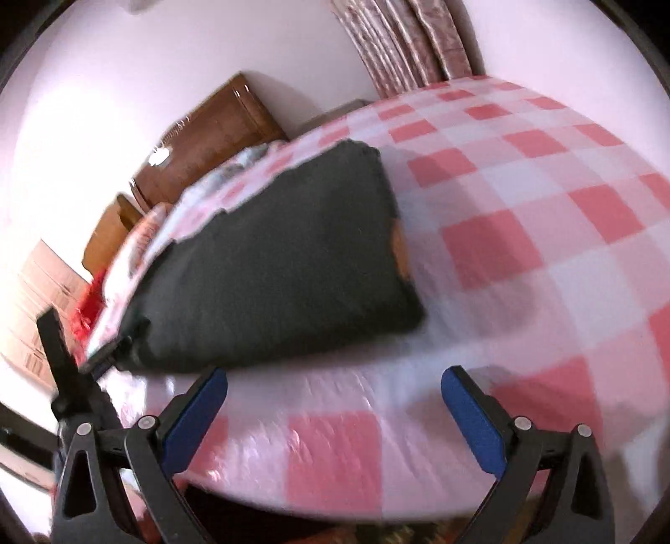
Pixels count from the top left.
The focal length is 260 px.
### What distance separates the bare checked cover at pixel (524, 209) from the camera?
12.6cm

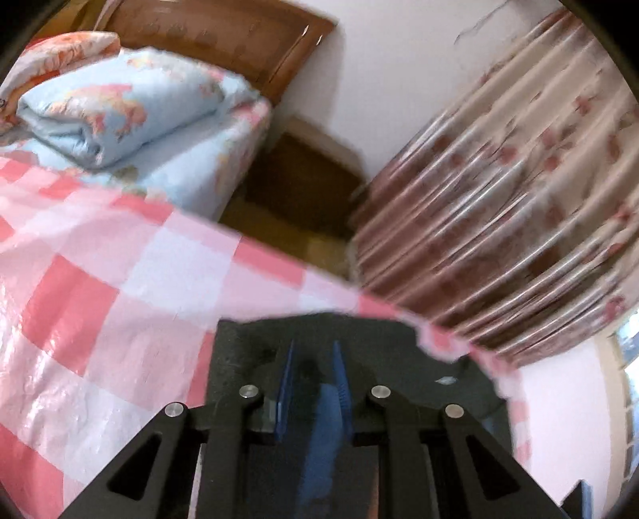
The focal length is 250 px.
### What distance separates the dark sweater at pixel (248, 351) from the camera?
11.6cm

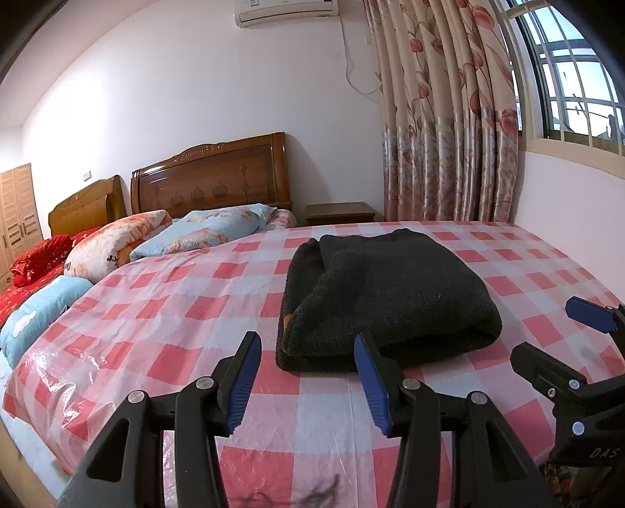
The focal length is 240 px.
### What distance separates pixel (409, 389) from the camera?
6.9cm

